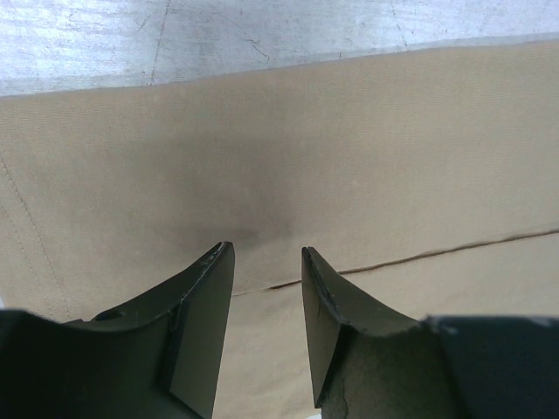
Question: Which object has the greater depth, the point at (234, 291) or the point at (111, 129)?
[A] the point at (234, 291) [B] the point at (111, 129)
Answer: A

Question: How far into the scene is the point at (440, 80), counting from the camera?
[A] 273 millimetres [B] 162 millimetres
Answer: B

Question: Tell me how far into the scene the point at (316, 114) sits, measured from the camera.
[A] 154 millimetres [B] 82 millimetres
Answer: A

Question: Quick one: depth of the point at (341, 24)?
[A] 70 millimetres [B] 35 millimetres [C] 141 millimetres [D] 17 millimetres
Answer: C

Question: Distance, the point at (134, 184) to the point at (316, 114)?
[A] 39 millimetres [B] 85 millimetres [C] 58 millimetres
Answer: B

